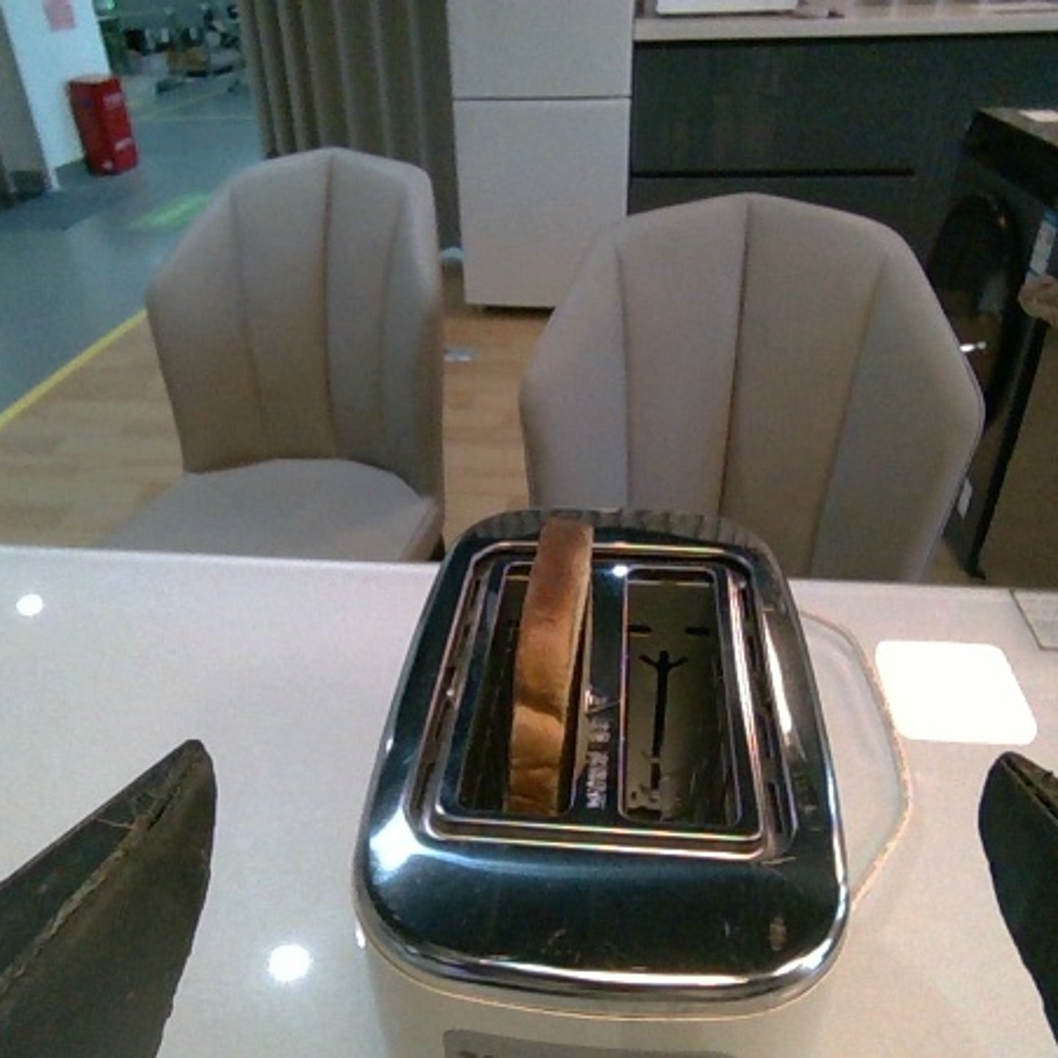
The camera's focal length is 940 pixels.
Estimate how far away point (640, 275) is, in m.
1.040
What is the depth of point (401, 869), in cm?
27.4
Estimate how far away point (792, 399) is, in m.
1.070
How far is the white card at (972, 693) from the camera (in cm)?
61.8
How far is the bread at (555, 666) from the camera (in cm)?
31.8
